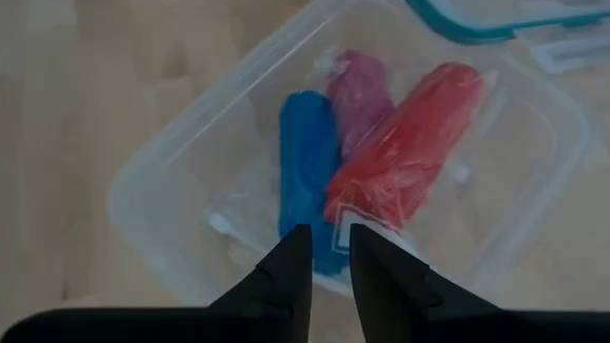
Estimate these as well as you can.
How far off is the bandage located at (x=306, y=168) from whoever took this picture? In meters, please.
roughly 0.188 m
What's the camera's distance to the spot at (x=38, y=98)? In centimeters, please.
roughly 26.6 cm
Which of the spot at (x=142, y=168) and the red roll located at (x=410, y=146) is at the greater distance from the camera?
the spot at (x=142, y=168)
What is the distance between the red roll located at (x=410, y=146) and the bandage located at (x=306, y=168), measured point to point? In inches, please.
roughly 2.2 in
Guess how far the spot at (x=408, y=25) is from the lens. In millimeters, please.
roughly 298 mm
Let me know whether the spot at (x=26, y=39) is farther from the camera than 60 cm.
no
